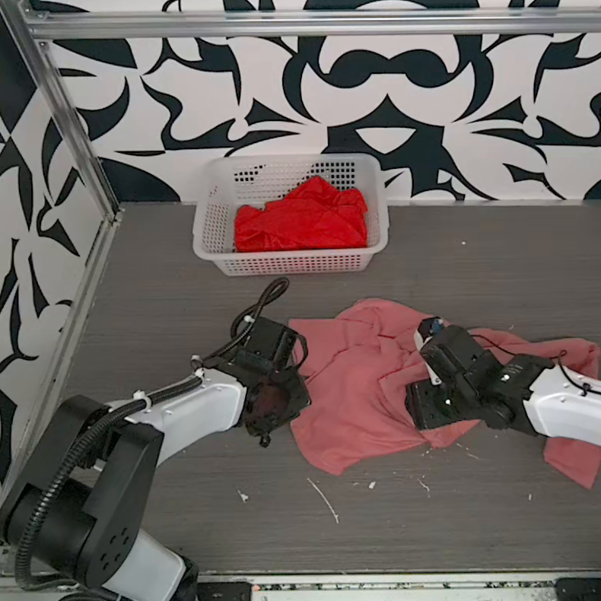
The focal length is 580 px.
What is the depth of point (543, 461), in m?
0.877
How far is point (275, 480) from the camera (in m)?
0.868
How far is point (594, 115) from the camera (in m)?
1.127
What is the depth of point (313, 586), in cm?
77.9
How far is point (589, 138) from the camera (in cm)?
115.8
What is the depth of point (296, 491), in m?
0.863
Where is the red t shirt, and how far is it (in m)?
(317, 214), 1.139 m
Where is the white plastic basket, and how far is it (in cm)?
(255, 213), 118.8 cm
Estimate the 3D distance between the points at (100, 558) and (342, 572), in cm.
42.4
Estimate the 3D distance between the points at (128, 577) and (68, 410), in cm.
19.7
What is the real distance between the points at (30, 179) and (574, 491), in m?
1.027
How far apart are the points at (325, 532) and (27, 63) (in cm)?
91.1
